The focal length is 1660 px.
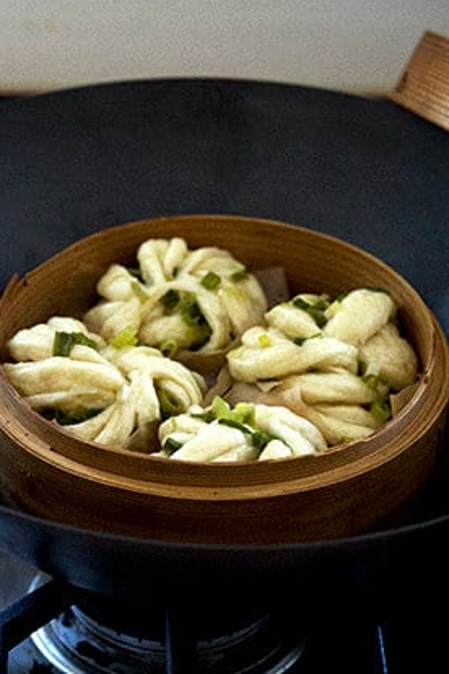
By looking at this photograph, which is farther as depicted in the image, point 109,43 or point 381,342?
point 109,43

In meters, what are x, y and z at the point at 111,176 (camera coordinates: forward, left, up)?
(1.05, 0.07, 0.10)

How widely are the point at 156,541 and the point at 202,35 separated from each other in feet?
2.18

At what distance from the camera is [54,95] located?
1.04 metres

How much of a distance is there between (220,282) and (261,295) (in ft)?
0.11

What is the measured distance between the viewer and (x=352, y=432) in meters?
0.84

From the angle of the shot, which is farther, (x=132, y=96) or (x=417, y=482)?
(x=132, y=96)

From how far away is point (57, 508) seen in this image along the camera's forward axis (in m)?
0.79

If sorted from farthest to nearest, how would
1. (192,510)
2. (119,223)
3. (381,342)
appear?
1. (119,223)
2. (381,342)
3. (192,510)

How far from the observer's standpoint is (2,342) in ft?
2.91

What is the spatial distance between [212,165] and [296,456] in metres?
0.34

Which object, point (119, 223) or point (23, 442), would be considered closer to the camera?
point (23, 442)

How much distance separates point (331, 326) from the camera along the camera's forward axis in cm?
90

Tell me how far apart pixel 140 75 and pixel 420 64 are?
1.06ft

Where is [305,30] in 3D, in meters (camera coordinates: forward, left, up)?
(1.28, -0.06, 0.24)

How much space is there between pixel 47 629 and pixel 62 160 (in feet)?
1.06

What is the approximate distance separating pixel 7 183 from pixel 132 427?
0.85 feet

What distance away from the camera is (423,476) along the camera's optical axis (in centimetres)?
84

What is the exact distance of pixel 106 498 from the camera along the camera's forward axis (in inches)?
30.3

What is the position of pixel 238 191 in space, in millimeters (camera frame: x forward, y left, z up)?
(1057, -9, 92)

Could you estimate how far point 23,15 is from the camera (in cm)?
126

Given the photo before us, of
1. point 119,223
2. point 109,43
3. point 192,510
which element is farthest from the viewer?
point 109,43

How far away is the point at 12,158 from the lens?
1.03 m
